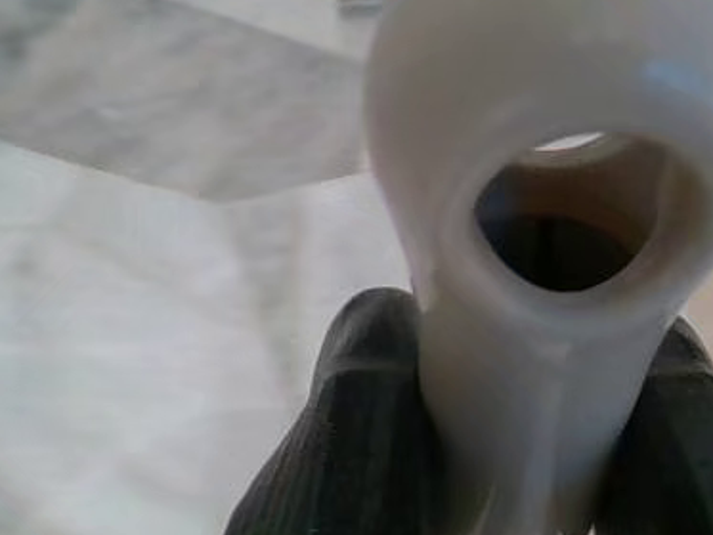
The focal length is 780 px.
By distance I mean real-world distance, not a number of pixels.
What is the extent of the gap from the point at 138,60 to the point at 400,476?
101.8cm

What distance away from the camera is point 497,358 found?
6.2 cm

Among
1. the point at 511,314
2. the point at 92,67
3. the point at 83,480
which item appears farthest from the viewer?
the point at 92,67

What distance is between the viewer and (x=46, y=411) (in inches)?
32.45

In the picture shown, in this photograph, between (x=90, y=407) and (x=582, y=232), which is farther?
(x=90, y=407)

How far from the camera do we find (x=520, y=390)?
2.52 inches

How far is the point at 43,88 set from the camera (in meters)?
0.966

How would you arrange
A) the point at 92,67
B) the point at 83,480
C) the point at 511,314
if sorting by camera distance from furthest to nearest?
1. the point at 92,67
2. the point at 83,480
3. the point at 511,314

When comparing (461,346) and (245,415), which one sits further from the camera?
(245,415)

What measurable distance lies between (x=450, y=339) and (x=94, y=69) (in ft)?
3.308

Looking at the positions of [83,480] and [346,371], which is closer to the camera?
[346,371]

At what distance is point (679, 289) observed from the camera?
61 millimetres

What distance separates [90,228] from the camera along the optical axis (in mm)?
897

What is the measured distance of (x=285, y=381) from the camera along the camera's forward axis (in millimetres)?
851

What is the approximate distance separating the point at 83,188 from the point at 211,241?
0.153m

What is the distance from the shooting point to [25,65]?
0.977m

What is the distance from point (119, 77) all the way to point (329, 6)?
0.310 meters

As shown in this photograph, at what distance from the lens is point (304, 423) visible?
7.1cm

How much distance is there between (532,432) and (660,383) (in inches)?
0.64

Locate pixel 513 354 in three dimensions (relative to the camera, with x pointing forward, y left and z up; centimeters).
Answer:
(6.1, -1.3, -0.7)

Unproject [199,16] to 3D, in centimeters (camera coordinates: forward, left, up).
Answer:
(106.1, 20.1, 32.7)

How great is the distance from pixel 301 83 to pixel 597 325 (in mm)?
1012

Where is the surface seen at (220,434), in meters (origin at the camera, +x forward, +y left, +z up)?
(0.823, 0.139, -0.175)
